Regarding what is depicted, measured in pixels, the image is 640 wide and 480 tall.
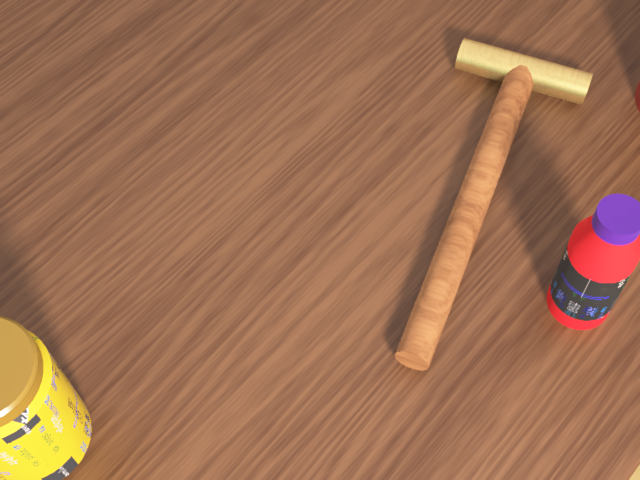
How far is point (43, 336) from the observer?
2.108ft

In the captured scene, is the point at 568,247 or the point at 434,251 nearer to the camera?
the point at 568,247

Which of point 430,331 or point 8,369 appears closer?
point 8,369

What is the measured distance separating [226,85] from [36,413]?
0.355m

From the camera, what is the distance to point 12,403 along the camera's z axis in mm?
488

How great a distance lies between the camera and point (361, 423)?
1.981 feet

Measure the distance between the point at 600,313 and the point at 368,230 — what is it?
0.181m

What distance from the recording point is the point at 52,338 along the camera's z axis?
642mm

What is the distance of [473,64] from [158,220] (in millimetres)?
291

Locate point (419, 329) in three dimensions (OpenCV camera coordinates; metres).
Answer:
(0.068, 0.062, 0.611)

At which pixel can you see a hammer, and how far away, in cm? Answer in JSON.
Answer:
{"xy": [480, 182], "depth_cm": 67.4}

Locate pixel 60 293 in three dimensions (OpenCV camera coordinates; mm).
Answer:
(-193, 40, 661)

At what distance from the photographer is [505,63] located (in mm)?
737

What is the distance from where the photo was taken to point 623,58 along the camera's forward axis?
2.524ft

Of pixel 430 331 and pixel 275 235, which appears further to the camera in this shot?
pixel 275 235

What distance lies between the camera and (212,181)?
0.711 metres

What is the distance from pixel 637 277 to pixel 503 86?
0.189 metres

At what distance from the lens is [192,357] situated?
0.632m
